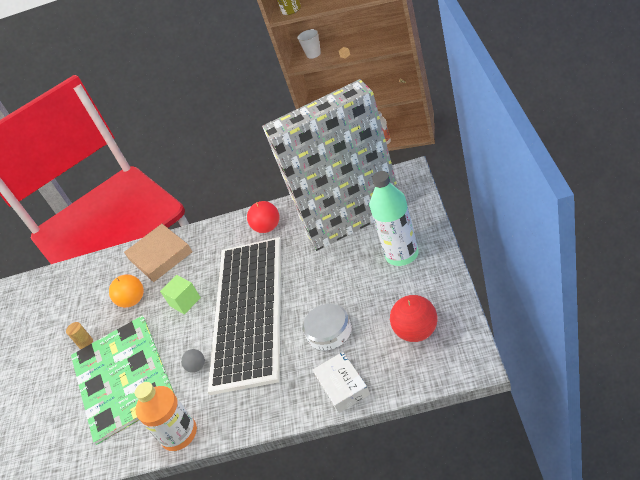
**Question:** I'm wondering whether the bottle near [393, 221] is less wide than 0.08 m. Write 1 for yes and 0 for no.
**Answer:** 1

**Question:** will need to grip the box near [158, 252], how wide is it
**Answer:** 0.11 m

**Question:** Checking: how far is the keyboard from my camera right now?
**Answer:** 1.32 m

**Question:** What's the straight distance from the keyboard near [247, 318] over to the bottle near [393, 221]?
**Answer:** 0.33 m

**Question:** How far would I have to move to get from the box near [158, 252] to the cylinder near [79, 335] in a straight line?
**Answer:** 0.25 m

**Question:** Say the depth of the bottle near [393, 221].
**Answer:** 1.25 m

